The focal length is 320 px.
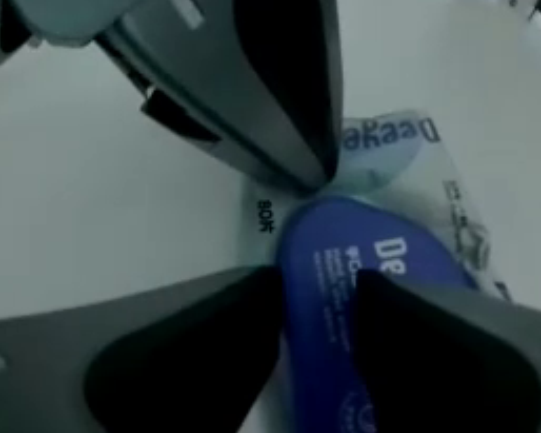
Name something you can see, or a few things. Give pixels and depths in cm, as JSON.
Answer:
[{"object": "white table", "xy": [41, 177], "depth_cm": 14.6}]

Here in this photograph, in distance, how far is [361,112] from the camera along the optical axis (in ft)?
0.562

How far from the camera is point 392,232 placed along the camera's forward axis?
12.1 cm

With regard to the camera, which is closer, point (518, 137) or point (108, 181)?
point (108, 181)

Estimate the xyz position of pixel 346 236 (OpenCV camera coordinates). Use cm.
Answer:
(2.7, 0.8, 11.8)

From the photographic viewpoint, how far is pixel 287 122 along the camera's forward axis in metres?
0.115

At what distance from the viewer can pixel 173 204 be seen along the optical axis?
14.5 cm

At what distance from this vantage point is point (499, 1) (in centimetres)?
23.8

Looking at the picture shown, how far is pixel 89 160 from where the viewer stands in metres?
0.150

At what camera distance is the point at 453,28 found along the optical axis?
8.31 inches

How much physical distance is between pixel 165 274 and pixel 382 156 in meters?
0.108

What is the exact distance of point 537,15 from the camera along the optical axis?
0.718 feet

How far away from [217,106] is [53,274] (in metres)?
0.104

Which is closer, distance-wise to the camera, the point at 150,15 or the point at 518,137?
the point at 150,15

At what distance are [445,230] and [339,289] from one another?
0.176ft

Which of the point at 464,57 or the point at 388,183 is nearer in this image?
the point at 388,183

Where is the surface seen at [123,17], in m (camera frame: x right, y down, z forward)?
(-0.039, -0.046, 0.066)

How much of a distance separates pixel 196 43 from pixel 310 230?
0.077 m
